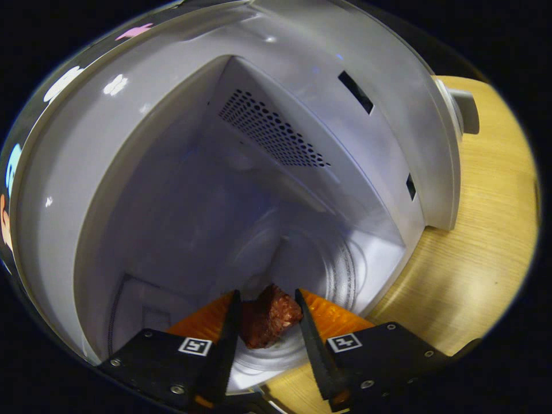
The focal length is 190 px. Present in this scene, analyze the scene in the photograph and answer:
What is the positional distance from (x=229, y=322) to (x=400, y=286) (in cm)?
17.0

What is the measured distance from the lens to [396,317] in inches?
4.84

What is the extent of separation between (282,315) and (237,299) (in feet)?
0.116

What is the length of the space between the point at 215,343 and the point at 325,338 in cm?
5.2

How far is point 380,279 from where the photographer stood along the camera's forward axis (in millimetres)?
140

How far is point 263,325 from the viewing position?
0.105m

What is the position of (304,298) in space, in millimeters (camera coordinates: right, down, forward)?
(21, 72, 113)

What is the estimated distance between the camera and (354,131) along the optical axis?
6.9 centimetres

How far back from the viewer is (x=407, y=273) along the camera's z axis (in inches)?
5.64

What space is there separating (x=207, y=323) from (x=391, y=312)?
0.577 feet

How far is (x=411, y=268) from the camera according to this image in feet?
0.468

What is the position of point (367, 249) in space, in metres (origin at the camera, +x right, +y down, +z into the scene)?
(0.095, 0.049, 0.167)

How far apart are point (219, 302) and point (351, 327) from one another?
85 millimetres

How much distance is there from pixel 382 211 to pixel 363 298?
10.3 centimetres

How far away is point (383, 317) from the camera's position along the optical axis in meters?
0.133

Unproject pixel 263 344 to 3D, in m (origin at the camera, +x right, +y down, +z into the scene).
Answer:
(-0.007, 0.113, 0.098)

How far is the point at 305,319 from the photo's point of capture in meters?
0.089

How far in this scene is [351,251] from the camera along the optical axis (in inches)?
7.16
